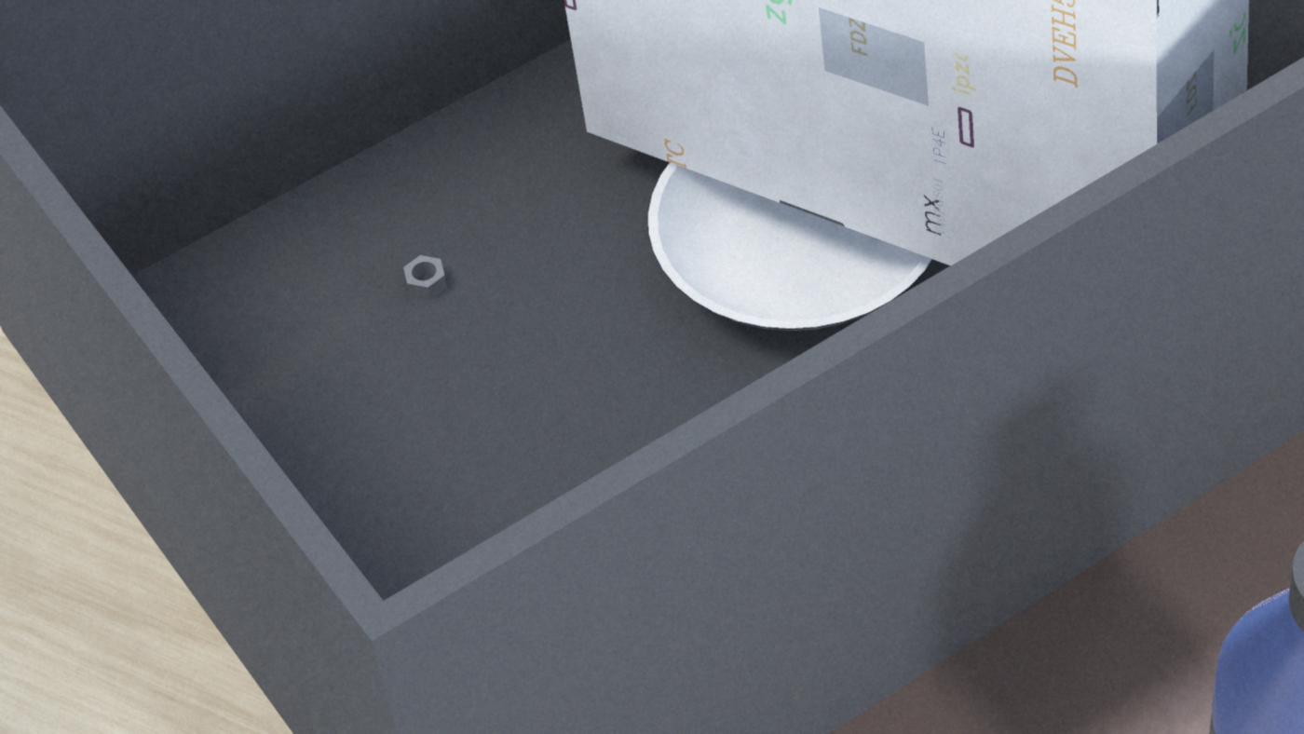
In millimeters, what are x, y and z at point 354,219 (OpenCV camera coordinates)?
(-103, -51, 1061)

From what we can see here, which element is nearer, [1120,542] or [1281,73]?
[1281,73]

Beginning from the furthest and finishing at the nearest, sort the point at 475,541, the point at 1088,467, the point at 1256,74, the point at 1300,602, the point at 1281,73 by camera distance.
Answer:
the point at 1256,74 > the point at 475,541 > the point at 1088,467 > the point at 1281,73 > the point at 1300,602

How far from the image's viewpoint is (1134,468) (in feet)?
3.026

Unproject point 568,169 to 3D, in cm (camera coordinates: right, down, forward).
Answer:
(-2.9, -6.9, 106.7)

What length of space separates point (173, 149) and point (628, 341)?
165mm

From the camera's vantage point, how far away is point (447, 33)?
1.067m

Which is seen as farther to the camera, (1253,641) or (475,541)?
(475,541)

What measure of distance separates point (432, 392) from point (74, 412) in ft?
0.382

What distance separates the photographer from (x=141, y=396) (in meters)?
0.862

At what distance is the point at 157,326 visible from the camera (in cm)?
81.7

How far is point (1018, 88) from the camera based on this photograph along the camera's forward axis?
908 mm

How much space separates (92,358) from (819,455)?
0.230 m

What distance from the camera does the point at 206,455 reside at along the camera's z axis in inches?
32.21

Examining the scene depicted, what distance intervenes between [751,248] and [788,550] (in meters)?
0.216

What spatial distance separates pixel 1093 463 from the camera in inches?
35.64

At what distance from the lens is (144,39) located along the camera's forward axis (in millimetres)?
987
